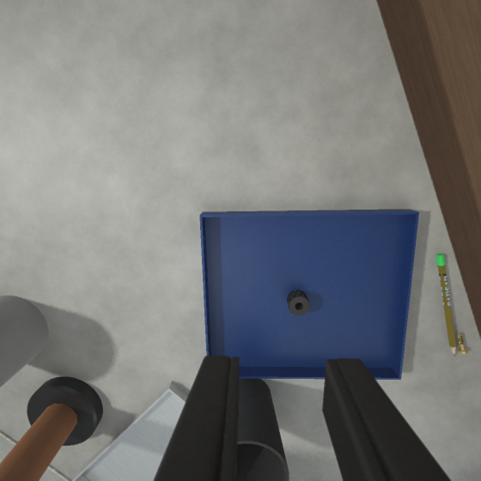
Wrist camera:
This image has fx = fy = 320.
### To line the hand up with the tray at column 138, row 441, how far left or right, and how far up or down?
1: 153 mm to the right and 303 mm up
2: 153 mm to the right and 303 mm down
3: 153 mm to the left and 303 mm up
4: 153 mm to the left and 303 mm down
4

### Robot, is the gear under 200 mm from your finger tips?
1: No
2: Yes
1

### Align with the bolt: left or right?
1: right
2: left
1

### Can you tell how far the tray at column 331, row 274 is from the camera?
1: 365 mm
2: 168 mm
1

### How far should the hand move laterally to line up with the tray at column 331, row 274?
1: 84 mm to the left
2: 84 mm to the right
2

### For the fingers to point straight at point column 434, row 407, how much horizontal and vertical travel is needed?
1: 223 mm to the left and 239 mm up
2: 223 mm to the right and 239 mm down
3: 223 mm to the left and 239 mm down
4: 223 mm to the right and 239 mm up
2

### If the hand keeps moving straight where it points, how far until the fingertips are level with the cup at column 258, row 432?
1: 176 mm
2: 344 mm
1

